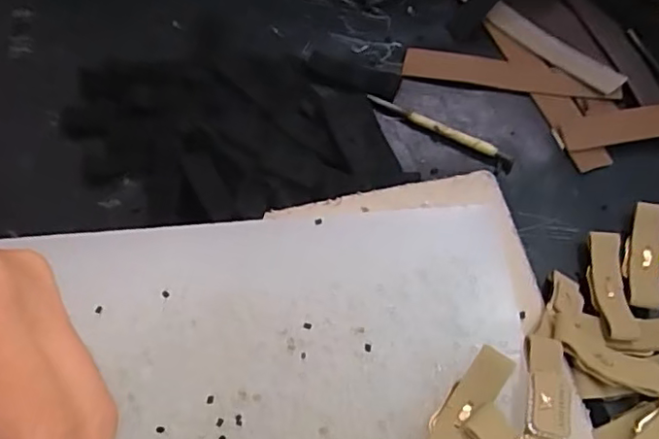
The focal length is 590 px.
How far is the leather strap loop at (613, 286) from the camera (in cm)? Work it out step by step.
Opposite edges: (598, 232), (621, 341)
Real span across the view ~ 5.7 cm
Span in pixels = sqrt((621 - 598)**2 + (341 - 232)**2) = 111 px
Distance from the camera = focal length * real span / span in pixels = 590 * 5.7 / 111 = 30.3 cm
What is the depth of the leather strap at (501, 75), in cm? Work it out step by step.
Opposite edges: (402, 64), (594, 91)
Real span across the view ~ 11.8 cm
Span in pixels = sqrt((594 - 402)**2 + (91 - 64)**2) = 194 px
Distance from the camera = focal length * real span / span in pixels = 590 * 11.8 / 194 = 35.9 cm
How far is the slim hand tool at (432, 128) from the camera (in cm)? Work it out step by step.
Opposite edges: (367, 97), (510, 159)
Real span across the view ~ 9.3 cm
Span in pixels = sqrt((510 - 367)**2 + (159 - 97)**2) = 156 px
Distance from the camera = focal length * real span / span in pixels = 590 * 9.3 / 156 = 35.2 cm
